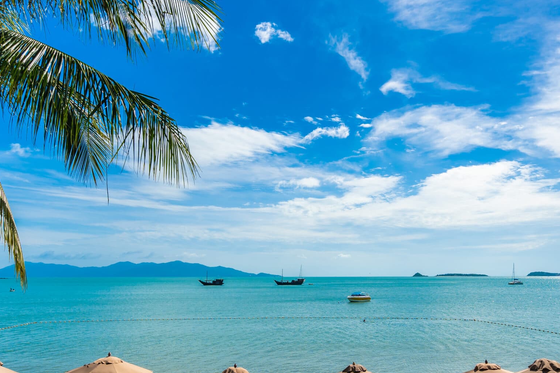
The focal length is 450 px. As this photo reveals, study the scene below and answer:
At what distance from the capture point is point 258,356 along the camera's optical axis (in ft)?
97.8

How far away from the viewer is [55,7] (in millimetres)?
5848

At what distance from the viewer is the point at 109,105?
5946mm

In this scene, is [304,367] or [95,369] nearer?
[95,369]

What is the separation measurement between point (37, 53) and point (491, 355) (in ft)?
102

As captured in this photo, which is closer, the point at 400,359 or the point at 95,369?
the point at 95,369

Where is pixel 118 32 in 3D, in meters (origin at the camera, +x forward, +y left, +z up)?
(5.96, 1.97, 1.89)

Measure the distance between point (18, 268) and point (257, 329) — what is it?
41.0 m

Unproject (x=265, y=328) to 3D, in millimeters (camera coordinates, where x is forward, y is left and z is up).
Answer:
(45708, 1228, -14616)

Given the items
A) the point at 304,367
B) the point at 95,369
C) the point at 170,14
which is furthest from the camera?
the point at 304,367

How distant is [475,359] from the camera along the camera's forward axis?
27257 mm

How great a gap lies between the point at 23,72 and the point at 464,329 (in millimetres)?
46508

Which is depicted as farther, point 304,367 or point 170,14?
point 304,367

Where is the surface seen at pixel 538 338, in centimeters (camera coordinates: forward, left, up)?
(3674, -2256, -1323)

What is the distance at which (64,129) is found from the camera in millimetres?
6114

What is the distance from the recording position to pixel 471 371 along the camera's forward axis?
9473mm

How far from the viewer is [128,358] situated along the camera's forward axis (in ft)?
99.6

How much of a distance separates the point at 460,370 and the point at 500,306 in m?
58.9

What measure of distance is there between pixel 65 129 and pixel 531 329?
1948 inches

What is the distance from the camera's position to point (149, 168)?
243 inches

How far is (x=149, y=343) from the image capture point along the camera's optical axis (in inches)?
1457

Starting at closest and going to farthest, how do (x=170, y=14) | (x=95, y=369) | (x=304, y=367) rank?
1. (x=170, y=14)
2. (x=95, y=369)
3. (x=304, y=367)

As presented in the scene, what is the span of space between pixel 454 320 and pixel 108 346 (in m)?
37.9
